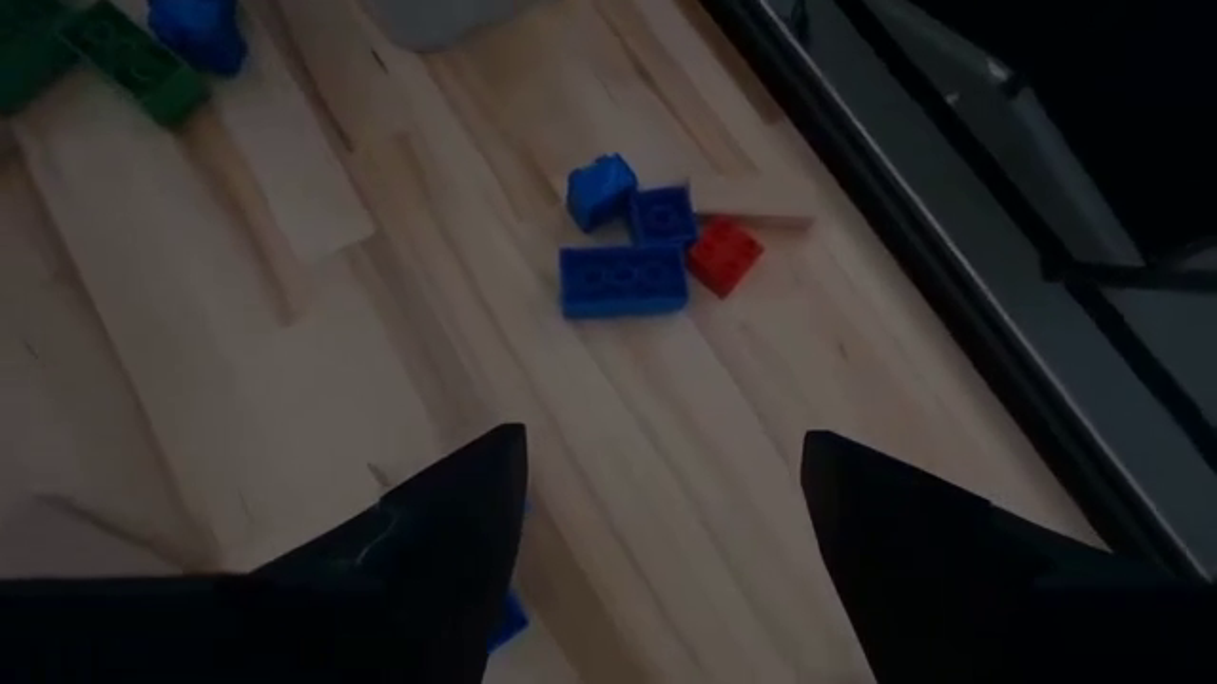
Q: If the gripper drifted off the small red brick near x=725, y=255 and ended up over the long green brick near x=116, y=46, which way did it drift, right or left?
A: Left
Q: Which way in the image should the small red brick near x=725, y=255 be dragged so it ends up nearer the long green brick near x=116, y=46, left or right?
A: Left
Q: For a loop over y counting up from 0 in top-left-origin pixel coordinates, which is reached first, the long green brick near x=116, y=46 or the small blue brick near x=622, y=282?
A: The long green brick
